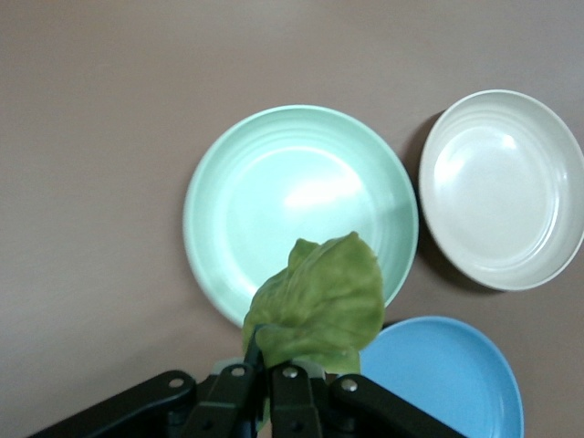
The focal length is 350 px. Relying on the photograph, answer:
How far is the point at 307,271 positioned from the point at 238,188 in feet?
0.592

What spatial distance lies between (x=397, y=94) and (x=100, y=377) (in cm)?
37.3

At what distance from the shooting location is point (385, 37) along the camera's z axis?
359 millimetres

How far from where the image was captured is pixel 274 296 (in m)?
0.150

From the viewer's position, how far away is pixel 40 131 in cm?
28.5

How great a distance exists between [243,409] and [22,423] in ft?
0.929

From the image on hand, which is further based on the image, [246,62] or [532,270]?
[532,270]

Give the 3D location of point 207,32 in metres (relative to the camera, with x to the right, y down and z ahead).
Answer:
(-0.079, -0.173, 0.319)

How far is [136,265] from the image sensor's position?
0.295 m

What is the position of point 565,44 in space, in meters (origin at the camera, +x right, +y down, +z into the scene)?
(0.313, -0.207, 0.407)

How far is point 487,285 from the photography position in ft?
1.110

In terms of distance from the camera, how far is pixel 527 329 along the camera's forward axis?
14.78 inches

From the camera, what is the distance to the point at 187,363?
0.299 m

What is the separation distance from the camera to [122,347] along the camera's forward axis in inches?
11.39

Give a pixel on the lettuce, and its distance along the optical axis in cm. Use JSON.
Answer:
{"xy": [321, 302], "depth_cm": 13.7}

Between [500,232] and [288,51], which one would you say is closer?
[288,51]

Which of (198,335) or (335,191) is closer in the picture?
(198,335)

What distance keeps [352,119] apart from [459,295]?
0.207m
